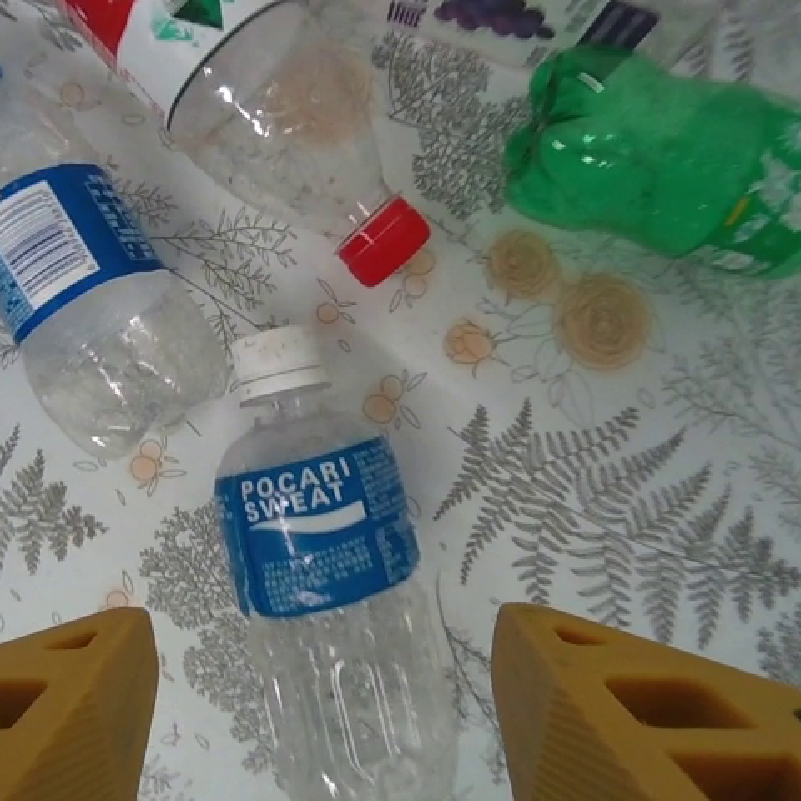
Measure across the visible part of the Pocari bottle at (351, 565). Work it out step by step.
Real size ~ 5.9 cm
Endpoints: (237, 593), (418, 550)
Size in pixels = sqrt((418 - 237)**2 + (593 - 550)**2) = 186 px
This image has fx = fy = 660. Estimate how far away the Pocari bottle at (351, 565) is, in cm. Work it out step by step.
Depth = focal length * real size / size in pixels = 660 * 5.9 / 186 = 20.9 cm
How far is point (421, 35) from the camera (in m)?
0.26
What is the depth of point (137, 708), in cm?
8.6
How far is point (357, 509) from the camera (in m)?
0.20
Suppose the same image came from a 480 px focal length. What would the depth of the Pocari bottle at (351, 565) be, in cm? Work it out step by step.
Depth = focal length * real size / size in pixels = 480 * 5.9 / 186 = 15.2 cm
